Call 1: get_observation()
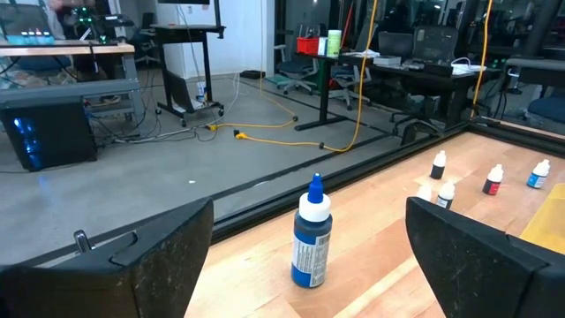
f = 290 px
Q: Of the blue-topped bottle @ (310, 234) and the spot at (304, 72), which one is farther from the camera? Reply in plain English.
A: Between the spot at (304, 72) and the blue-topped bottle @ (310, 234), the object deeper in the scene is the spot at (304, 72).
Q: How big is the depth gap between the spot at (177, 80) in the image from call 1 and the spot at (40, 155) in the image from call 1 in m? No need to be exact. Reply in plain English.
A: The extra depth of the spot at (177, 80) in the image from call 1 over the spot at (40, 155) in the image from call 1 is 0.7 metres.
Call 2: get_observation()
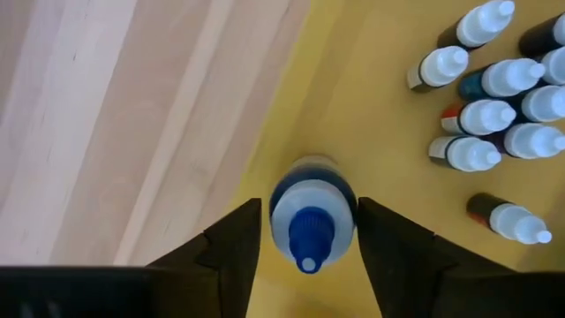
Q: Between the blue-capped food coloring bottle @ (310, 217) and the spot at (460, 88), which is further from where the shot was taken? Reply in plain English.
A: In terms of distance to the camera, between the spot at (460, 88) and the blue-capped food coloring bottle @ (310, 217) the larger belongs to the spot at (460, 88).
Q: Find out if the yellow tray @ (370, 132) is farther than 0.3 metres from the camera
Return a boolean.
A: False
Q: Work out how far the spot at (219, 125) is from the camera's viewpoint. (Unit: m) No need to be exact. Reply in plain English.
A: Relative to the camera, the spot at (219, 125) sits at a depth of 0.2 metres.
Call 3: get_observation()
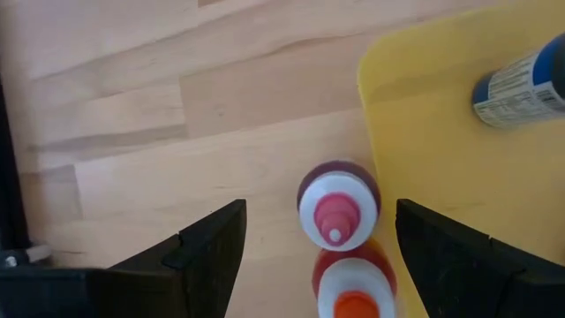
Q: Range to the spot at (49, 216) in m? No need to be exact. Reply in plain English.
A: From the viewpoint of this photo, the spot at (49, 216) is 0.2 metres away.
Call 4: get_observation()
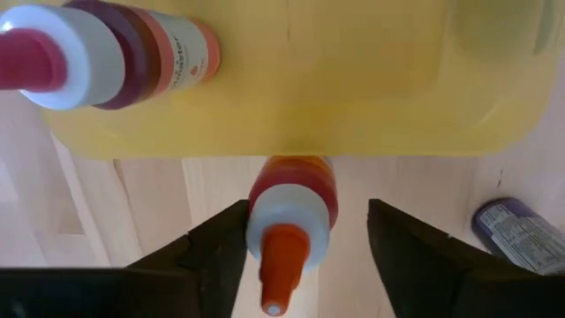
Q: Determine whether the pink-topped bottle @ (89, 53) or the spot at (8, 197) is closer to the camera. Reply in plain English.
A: Of the spot at (8, 197) and the pink-topped bottle @ (89, 53), the one nearer the lens is the pink-topped bottle @ (89, 53).
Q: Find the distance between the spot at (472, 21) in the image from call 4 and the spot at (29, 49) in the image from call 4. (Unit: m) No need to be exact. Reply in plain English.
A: The distance separating the spot at (472, 21) in the image from call 4 and the spot at (29, 49) in the image from call 4 is roughly 0.2 metres.
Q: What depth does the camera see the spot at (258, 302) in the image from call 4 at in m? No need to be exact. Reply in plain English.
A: The distance from the camera to the spot at (258, 302) in the image from call 4 is 0.2 metres.
